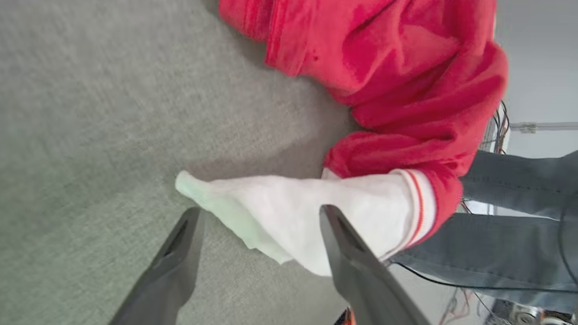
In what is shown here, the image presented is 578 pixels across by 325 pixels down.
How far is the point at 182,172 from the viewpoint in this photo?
0.14m

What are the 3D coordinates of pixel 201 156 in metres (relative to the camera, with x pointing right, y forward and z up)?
(-0.044, 0.144, 0.003)

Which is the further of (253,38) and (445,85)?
(445,85)

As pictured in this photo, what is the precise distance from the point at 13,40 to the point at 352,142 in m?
0.19

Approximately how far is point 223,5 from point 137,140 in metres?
0.08

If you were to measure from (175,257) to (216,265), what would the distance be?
0.295ft

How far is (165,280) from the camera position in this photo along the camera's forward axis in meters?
0.07

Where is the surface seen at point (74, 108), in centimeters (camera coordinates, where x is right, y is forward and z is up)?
(-8.4, 10.6, 2.1)

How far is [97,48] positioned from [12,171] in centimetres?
5.7

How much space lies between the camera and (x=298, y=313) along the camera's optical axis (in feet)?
0.74

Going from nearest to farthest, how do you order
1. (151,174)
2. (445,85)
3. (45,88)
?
(45,88) → (151,174) → (445,85)

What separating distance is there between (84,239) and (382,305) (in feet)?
0.38

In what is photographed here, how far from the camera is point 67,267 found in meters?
0.11

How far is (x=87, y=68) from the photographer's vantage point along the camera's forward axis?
109 mm

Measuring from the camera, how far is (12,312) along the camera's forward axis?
0.323 ft

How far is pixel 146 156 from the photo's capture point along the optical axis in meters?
0.13

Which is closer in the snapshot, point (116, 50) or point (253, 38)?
point (116, 50)

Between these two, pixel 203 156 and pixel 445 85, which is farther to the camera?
pixel 445 85

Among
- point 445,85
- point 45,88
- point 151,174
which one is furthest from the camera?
point 445,85

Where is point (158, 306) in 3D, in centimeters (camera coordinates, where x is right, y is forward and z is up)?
(-3.0, 6.3, -3.3)

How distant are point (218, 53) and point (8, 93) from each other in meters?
0.09

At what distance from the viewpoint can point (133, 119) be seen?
121mm

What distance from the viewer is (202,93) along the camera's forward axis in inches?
5.55
